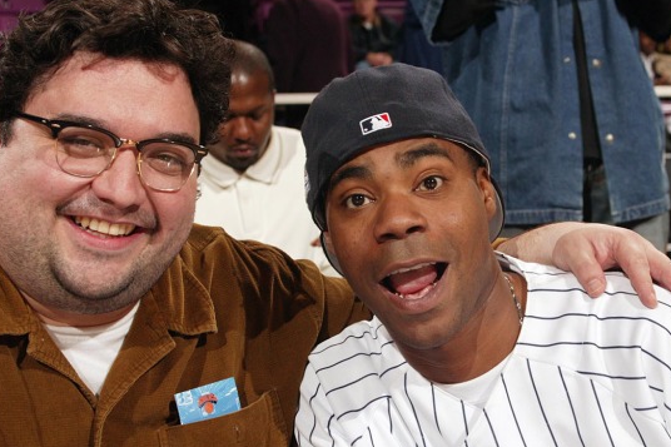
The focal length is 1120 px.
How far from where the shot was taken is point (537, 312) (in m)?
1.92

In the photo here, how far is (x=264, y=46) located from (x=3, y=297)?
7407 millimetres

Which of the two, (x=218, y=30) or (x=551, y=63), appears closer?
(x=218, y=30)

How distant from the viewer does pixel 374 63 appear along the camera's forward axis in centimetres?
818

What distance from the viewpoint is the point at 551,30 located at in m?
2.95

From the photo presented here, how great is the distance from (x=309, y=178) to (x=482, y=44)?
1.17 metres

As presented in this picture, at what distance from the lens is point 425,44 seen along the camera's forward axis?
608cm

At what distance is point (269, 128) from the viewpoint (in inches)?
154

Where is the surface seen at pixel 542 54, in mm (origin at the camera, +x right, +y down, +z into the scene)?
(542, -440, 2947)

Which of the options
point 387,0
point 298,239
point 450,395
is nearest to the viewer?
point 450,395

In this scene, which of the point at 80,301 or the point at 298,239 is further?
the point at 298,239

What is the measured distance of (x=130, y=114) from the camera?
77.6 inches

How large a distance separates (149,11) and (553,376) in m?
0.97

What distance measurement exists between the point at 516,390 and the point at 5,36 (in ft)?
3.76

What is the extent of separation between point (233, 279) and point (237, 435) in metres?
0.34

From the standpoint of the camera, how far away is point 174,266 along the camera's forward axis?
2175mm

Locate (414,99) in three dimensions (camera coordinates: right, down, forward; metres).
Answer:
(0.14, -0.21, 1.94)

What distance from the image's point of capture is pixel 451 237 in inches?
73.7

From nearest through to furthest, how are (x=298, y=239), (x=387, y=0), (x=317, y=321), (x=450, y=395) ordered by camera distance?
(x=450, y=395)
(x=317, y=321)
(x=298, y=239)
(x=387, y=0)

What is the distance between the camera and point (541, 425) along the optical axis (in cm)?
184

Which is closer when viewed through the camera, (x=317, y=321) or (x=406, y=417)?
(x=406, y=417)

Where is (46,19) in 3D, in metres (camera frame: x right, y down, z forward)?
(-0.52, -0.37, 2.05)

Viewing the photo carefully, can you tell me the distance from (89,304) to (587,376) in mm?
864
